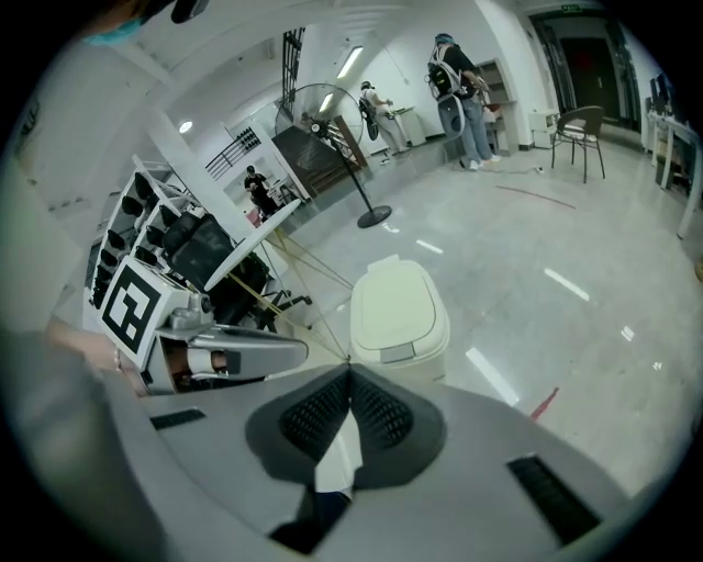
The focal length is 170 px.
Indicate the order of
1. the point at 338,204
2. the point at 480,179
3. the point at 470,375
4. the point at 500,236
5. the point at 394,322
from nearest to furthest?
the point at 394,322 < the point at 470,375 < the point at 500,236 < the point at 480,179 < the point at 338,204

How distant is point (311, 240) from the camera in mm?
2020

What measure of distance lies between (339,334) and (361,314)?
577 mm

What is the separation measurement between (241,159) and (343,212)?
584.2 centimetres

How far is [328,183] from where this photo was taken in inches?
131.87

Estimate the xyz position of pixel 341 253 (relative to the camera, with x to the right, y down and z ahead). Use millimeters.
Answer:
(-145, -281, 1563)

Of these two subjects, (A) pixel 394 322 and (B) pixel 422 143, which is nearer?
(A) pixel 394 322

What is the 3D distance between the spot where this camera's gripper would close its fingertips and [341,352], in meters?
0.795

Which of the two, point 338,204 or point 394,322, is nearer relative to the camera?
point 394,322

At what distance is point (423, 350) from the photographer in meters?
0.279

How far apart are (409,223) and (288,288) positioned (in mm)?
1318

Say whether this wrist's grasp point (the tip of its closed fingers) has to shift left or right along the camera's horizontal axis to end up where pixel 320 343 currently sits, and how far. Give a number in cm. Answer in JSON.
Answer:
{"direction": "left", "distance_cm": 20.8}

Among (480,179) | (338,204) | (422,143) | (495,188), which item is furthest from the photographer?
(422,143)

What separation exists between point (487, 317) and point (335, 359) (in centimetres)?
73.8

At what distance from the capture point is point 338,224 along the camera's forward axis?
2027mm

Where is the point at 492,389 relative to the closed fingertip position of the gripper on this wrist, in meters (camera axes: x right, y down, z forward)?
(0.468, 0.309, 0.300)

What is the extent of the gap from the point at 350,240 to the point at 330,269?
0.412m

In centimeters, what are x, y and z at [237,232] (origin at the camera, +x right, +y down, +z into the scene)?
(-134.8, -57.3, 161.1)

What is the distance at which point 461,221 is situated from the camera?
1034 millimetres

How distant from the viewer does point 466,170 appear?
153.9 cm

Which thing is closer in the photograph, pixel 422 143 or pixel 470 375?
pixel 470 375

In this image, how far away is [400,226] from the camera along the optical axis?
1.368 metres

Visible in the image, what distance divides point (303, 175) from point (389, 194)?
2.182m

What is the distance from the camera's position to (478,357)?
0.502m

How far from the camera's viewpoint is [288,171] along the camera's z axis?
9.650 feet

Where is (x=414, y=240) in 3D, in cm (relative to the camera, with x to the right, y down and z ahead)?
(42.4, -30.1, 114.6)

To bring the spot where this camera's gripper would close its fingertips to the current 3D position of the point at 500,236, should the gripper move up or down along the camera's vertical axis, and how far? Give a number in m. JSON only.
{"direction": "up", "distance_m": 0.325}
